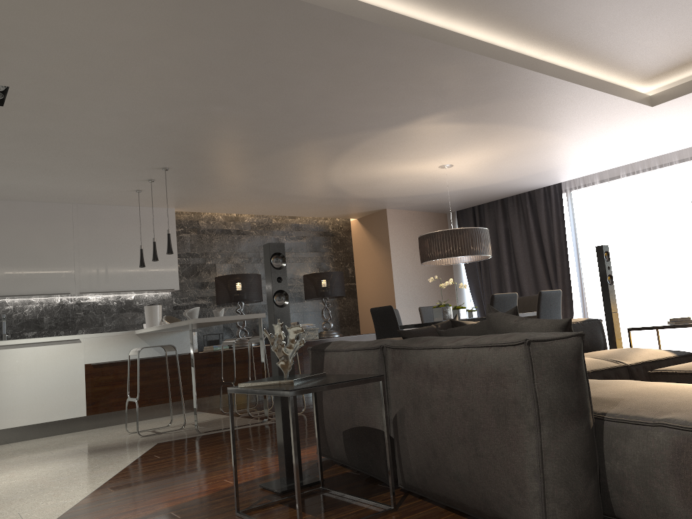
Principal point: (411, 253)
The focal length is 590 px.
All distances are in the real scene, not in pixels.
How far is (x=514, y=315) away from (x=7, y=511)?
2846 millimetres

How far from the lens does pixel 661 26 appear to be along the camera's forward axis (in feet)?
14.0

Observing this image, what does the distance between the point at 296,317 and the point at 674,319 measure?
5594mm

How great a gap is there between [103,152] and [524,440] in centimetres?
466

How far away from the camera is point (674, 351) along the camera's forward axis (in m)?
4.06

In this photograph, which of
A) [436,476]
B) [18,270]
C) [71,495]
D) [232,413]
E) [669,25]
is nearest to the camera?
[436,476]

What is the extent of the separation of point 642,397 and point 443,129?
3720mm

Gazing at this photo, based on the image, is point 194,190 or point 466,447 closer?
point 466,447

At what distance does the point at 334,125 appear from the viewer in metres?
5.06

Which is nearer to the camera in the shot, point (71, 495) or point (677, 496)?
point (677, 496)

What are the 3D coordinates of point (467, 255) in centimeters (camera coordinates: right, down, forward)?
(60, 2, 627)

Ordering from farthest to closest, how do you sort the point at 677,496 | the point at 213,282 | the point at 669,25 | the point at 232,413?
1. the point at 213,282
2. the point at 669,25
3. the point at 232,413
4. the point at 677,496

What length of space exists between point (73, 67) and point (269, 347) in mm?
4661

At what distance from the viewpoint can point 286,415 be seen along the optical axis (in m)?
3.09

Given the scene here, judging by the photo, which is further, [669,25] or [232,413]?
[669,25]

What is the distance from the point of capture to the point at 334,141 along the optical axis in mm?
5492

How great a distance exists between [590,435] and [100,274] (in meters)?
6.40

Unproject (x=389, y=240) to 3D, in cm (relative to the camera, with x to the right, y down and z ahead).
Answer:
(-32, -20, 880)

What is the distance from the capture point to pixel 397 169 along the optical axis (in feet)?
21.9

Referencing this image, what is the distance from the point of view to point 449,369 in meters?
2.32

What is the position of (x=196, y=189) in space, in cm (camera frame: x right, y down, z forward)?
(-242, -72, 669)

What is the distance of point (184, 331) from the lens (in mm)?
6978

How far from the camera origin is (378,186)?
740 centimetres
